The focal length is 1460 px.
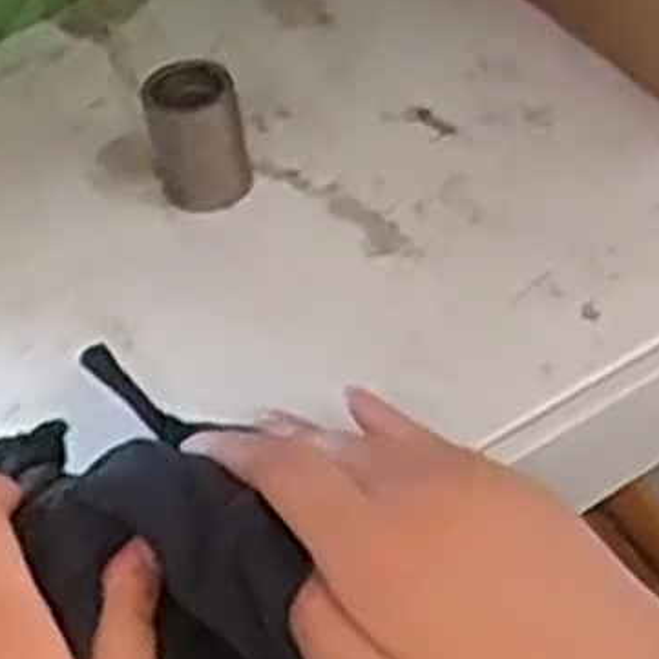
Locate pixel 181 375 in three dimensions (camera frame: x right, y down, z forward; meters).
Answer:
(-0.046, 0.014, 0.473)

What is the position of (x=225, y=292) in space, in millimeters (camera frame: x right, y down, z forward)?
(-35, -13, 504)

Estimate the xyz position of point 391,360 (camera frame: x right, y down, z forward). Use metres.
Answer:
(0.020, 0.010, 0.477)

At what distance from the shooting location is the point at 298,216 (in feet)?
1.739

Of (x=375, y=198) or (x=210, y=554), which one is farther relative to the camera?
(x=375, y=198)

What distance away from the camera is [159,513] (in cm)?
37.8

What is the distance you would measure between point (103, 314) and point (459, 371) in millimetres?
120

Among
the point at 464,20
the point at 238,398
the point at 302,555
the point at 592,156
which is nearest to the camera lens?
the point at 302,555

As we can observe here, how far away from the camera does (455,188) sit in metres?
0.523

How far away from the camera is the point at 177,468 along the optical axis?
15.33 inches

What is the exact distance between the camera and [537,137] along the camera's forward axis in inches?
20.98

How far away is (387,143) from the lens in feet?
1.796

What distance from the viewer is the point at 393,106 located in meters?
0.562

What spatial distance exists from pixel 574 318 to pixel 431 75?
0.141 m

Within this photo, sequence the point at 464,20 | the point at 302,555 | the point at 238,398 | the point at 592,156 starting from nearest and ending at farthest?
the point at 302,555 → the point at 238,398 → the point at 592,156 → the point at 464,20

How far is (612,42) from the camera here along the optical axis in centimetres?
54.2

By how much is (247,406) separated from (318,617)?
0.102 metres

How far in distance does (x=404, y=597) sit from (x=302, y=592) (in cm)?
2.9

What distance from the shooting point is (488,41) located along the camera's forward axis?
0.575 meters

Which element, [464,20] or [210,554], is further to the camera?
[464,20]

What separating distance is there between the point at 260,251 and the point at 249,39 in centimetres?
12.1

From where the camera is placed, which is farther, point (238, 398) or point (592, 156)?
point (592, 156)

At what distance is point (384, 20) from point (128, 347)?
0.628 feet
